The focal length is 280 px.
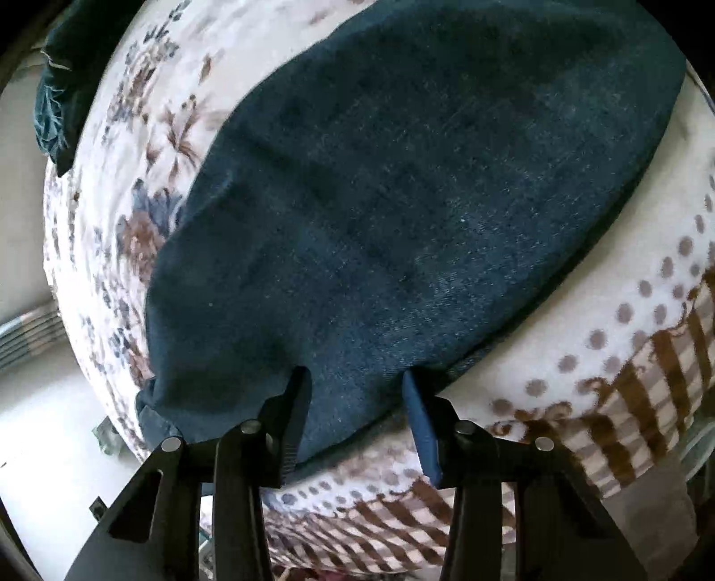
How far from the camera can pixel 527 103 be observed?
0.212 ft

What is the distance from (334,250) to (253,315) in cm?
5.5

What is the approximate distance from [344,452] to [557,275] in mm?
127

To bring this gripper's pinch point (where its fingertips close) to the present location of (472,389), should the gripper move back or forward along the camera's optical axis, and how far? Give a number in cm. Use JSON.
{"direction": "back", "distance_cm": 3.3}

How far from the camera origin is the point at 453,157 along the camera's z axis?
83 millimetres

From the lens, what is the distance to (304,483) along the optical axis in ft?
0.478

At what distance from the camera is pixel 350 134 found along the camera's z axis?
9.4 centimetres

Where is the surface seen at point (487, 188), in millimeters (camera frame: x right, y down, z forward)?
(46, -39, 81)

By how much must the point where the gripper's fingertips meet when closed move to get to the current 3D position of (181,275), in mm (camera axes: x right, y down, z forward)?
(-104, -52, 9)

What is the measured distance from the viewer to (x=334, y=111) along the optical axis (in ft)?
0.306

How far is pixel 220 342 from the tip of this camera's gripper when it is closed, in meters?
0.080

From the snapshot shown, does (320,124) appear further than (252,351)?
No

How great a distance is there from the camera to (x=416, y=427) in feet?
0.284

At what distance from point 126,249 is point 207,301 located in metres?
0.204

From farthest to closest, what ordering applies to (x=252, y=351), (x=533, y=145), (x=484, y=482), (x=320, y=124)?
(x=252, y=351) → (x=320, y=124) → (x=533, y=145) → (x=484, y=482)

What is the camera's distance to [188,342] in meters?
0.148

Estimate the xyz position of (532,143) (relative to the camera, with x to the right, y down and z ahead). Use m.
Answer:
(0.063, -0.056, 0.070)

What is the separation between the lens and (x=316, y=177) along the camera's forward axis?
10.3 centimetres

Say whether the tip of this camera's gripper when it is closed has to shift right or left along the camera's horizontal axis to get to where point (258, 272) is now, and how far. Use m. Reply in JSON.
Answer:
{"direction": "left", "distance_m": 0.046}

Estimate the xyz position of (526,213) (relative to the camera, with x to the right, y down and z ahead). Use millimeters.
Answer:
(59, -30, 78)

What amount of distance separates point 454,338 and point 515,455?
1.89 inches

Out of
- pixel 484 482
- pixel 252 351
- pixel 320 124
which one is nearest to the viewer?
pixel 484 482

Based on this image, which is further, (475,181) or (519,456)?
(475,181)

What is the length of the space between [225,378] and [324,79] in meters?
0.165

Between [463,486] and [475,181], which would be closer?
[463,486]

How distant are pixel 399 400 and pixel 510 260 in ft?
0.233

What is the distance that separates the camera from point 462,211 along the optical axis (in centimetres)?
8.6
